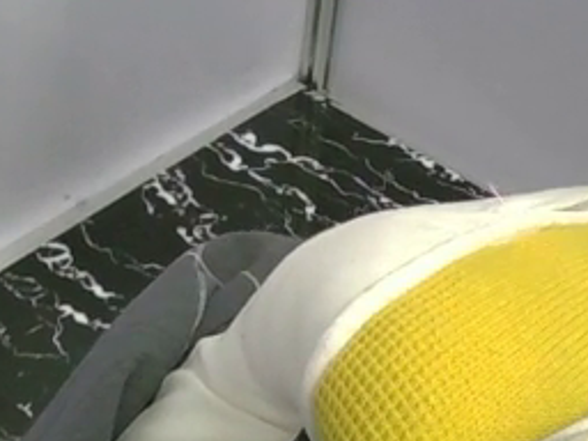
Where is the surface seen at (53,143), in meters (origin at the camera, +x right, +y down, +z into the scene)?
(-0.212, -0.066, 0.839)

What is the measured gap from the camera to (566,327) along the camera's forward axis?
125 millimetres

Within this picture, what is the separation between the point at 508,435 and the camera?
0.107m

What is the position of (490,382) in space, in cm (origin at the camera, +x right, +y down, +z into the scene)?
(2.4, 2.0, 10.8)

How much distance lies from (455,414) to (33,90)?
739 millimetres

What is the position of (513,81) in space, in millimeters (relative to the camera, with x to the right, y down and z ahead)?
(232, -146, 947)

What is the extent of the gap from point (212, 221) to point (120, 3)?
21.1 centimetres

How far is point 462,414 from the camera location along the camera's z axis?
102mm

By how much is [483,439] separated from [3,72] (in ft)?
2.350

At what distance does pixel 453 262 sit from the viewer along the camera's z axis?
0.122 m

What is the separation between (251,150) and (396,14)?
22.2 cm

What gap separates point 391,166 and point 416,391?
0.883 meters

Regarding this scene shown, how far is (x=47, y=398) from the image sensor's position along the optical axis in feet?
2.346

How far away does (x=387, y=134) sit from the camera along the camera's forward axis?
102.1 cm

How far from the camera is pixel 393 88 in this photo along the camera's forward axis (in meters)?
1.057

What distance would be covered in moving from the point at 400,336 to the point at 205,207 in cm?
79.9

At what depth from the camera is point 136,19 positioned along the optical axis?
2.787ft

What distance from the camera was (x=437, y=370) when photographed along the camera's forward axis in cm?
10.5
